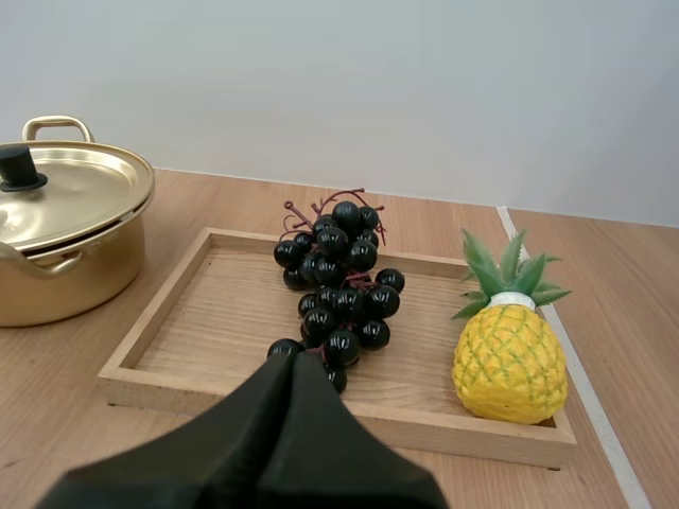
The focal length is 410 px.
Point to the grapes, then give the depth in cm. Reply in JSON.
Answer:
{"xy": [340, 297], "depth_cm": 25.3}

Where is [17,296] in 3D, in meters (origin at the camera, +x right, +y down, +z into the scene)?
(-0.201, 0.023, 0.253)

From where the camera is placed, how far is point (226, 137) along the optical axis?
1.520 ft

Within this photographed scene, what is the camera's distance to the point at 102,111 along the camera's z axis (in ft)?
1.506

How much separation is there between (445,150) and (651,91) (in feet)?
0.654

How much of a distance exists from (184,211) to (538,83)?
37.5cm

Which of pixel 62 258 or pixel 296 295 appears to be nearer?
pixel 62 258

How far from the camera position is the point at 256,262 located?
34.4 centimetres

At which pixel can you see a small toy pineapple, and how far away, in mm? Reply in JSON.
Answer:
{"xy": [507, 349], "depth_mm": 212}

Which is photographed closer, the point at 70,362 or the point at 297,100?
the point at 70,362

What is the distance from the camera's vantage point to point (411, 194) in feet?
1.583

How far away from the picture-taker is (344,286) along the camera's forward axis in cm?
27.5

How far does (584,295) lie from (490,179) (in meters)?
0.167

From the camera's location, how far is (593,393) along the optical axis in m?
0.271

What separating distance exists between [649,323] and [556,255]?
0.329ft

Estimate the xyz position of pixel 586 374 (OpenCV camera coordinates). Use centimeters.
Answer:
(17.0, 8.1, 28.4)

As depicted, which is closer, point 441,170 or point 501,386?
point 501,386

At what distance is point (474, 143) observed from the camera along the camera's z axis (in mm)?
440

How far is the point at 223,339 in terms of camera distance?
0.897 feet
